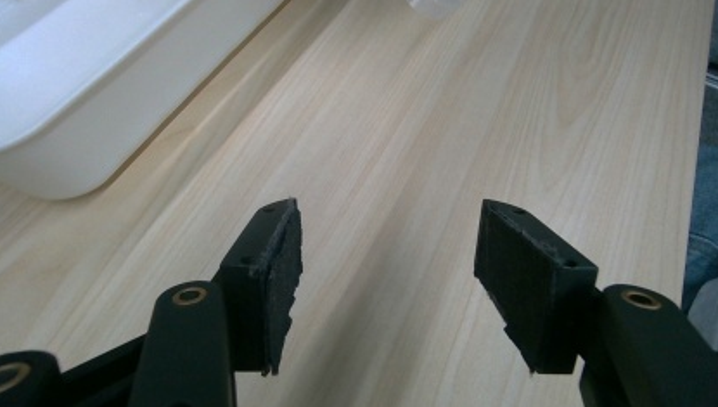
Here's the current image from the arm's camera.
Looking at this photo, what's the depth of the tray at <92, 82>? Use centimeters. Roughly 13.1 cm from the viewpoint.
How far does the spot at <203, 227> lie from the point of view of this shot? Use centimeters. Estimated at 16.5 cm.
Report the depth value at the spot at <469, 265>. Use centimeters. About 16.5 cm from the camera.
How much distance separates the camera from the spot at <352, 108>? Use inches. Estimated at 7.8 in.
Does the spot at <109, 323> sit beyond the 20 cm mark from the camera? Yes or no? no
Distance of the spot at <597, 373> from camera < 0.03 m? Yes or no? no
